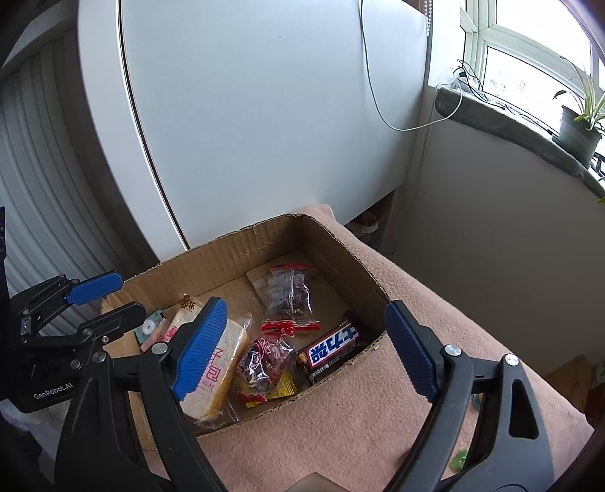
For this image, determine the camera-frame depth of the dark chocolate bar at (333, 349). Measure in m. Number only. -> 0.188
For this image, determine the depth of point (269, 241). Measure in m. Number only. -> 0.273
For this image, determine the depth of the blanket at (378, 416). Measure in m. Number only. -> 0.161
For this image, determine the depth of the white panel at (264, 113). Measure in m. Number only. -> 0.248
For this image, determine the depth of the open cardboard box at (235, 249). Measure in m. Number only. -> 0.254
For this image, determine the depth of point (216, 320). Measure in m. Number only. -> 0.101
